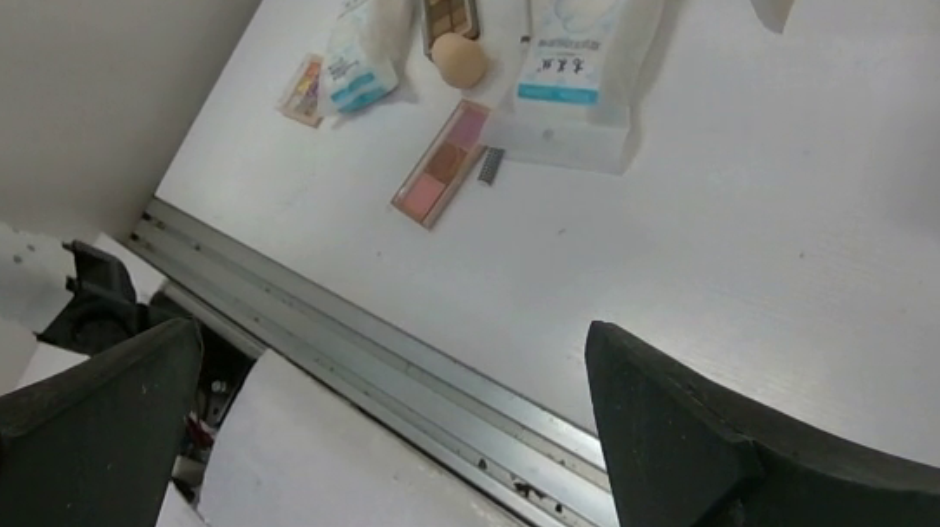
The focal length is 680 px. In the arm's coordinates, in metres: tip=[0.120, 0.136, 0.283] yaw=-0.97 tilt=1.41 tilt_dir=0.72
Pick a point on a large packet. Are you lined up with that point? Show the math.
Large packet: at (564, 115)
Where the gripper would land, going straight down: (731, 497)
Offset right in the picture ≈ -0.051 m
Offset up in the picture ≈ 0.249 m
Picture right, in the arm's axes = (cos(yaw), sin(yaw)) = (cos(-0.97), sin(-0.97)) = (0.565, -0.825)
Picture up, in the arm's axes = (-sin(yaw), cos(yaw)) = (0.825, 0.565)
Move = offset right × picture right + offset up × picture up = -0.051 × (0.565, -0.825) + 0.249 × (0.825, 0.565) = (0.177, 0.183) m
Target = tip + move = (0.120, 0.136) + (0.177, 0.183) = (0.297, 0.319) m
Length of the move = √(0.177² + 0.183²) = 0.255 m
Lined up (within 0.02 m)? 0.255 ≥ 0.02, so no
